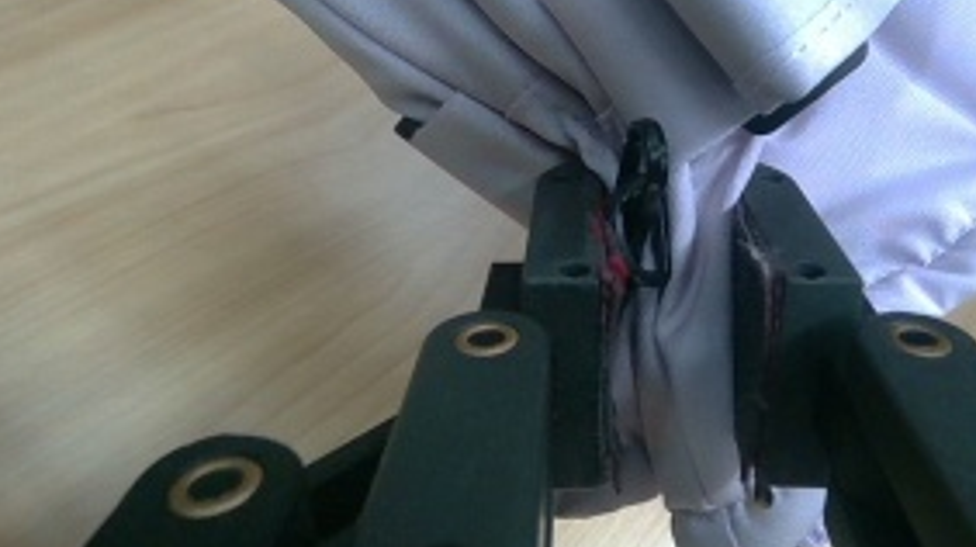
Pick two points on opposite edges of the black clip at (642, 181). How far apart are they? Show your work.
Actual size ≈ 2.0 cm
Endpoints: (642, 122), (642, 285)
Size in the image = 285 - 122 = 163 px
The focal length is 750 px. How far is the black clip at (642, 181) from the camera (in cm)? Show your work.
Distance = focal length · actual size / size in the image = 750 · 2.0 / 163 = 9.2 cm
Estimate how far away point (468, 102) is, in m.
0.099
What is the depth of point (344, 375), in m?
0.218
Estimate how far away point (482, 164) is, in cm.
10.8
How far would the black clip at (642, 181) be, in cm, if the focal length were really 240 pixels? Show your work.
Distance = focal length · actual size / size in the image = 240 · 2.0 / 163 = 2.9 cm
